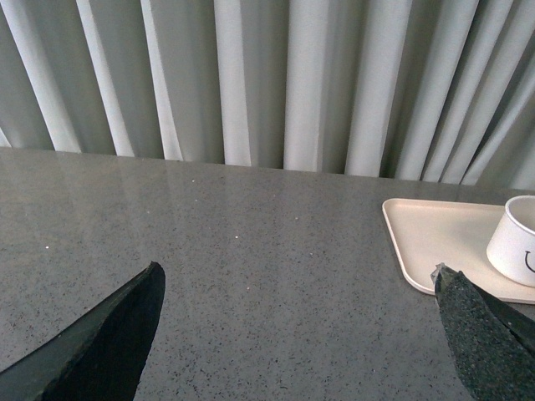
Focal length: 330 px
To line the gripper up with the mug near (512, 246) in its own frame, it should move 11 inches to the right and 7 inches down.
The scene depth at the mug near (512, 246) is 16 inches.
